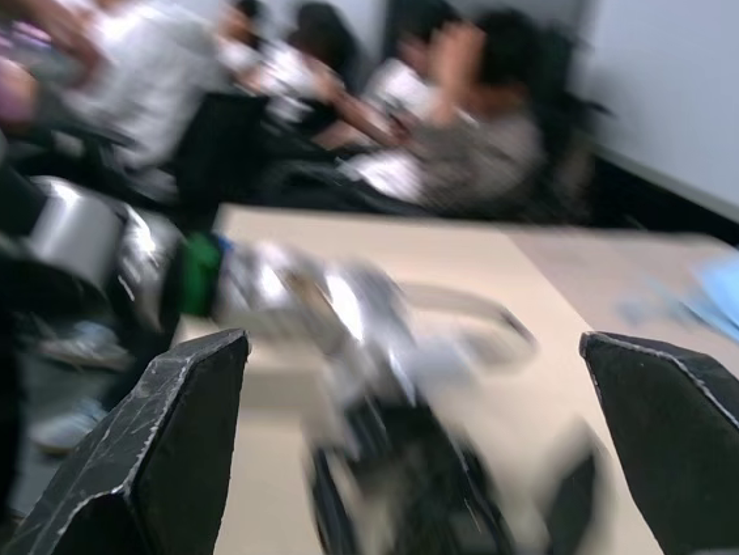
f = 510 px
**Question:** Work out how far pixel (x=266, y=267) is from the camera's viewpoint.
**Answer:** 34.2 centimetres

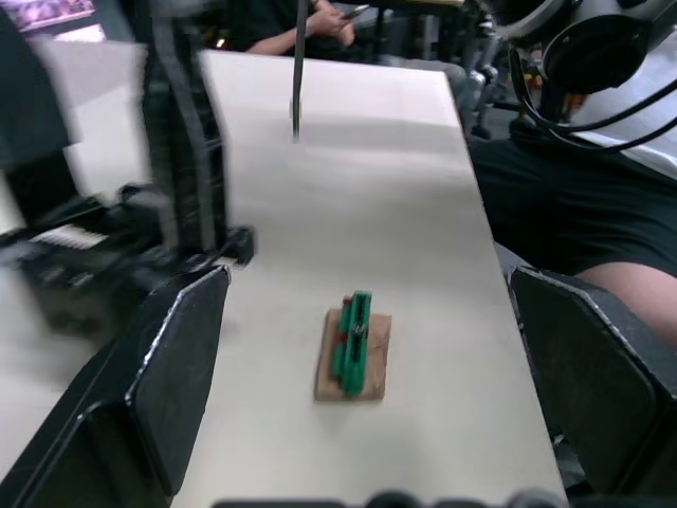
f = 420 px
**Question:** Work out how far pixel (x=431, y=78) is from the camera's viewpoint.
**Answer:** 55.5 centimetres

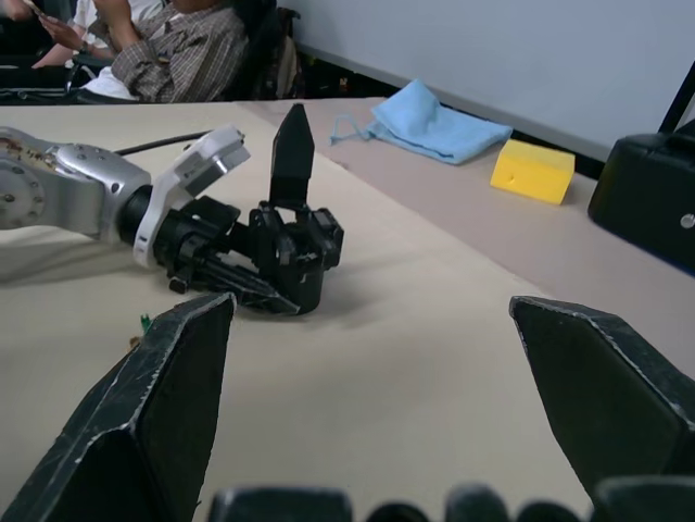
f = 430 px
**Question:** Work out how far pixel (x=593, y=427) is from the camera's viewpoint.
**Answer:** 7.4 centimetres

